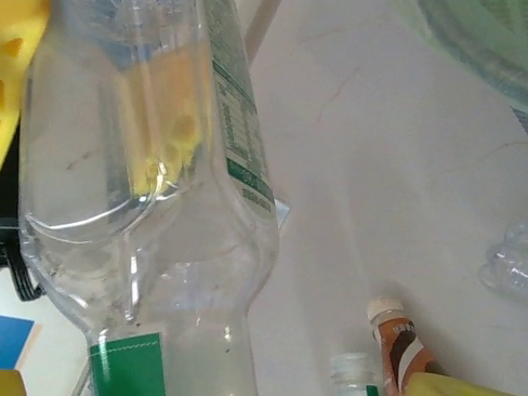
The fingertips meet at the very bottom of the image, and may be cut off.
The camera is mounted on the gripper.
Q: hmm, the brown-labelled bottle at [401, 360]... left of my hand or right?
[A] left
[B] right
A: B
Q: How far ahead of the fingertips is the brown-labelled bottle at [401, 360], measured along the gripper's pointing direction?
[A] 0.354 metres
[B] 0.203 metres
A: B
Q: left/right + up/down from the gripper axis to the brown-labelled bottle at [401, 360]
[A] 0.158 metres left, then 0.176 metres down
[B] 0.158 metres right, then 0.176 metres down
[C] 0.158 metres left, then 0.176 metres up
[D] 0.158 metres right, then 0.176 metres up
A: B
